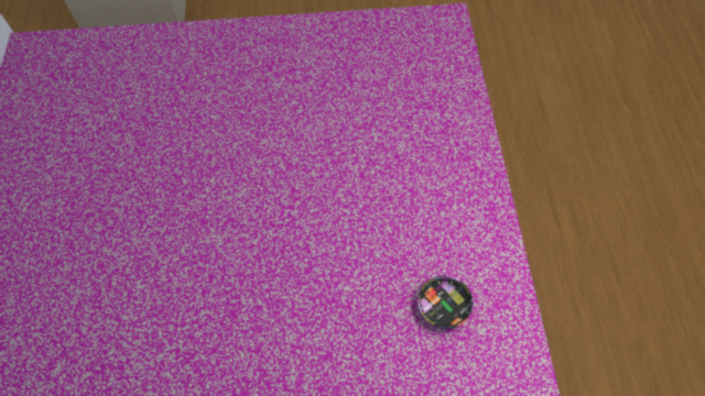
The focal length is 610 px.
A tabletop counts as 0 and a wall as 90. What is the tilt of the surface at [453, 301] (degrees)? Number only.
0
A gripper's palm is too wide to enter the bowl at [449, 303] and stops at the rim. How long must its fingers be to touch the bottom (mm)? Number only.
21
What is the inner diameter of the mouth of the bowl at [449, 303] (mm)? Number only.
91
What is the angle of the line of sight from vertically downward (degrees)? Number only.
30
